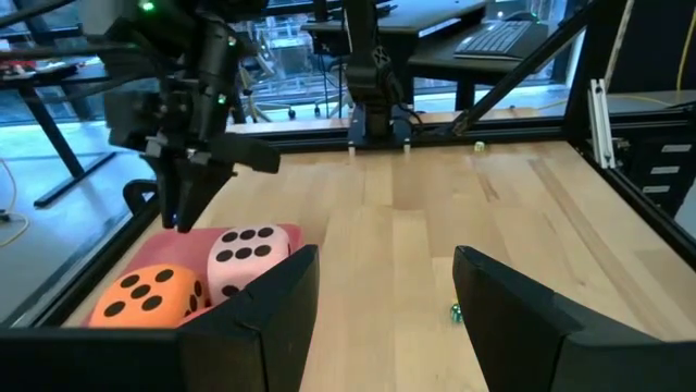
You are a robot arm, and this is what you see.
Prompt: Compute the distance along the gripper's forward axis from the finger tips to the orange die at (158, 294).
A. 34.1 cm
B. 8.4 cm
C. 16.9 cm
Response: C.

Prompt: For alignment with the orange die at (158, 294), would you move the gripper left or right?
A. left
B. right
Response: A.

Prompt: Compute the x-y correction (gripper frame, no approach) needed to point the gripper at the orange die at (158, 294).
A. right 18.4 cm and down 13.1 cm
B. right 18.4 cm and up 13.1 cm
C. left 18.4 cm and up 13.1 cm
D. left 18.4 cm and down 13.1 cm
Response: D.

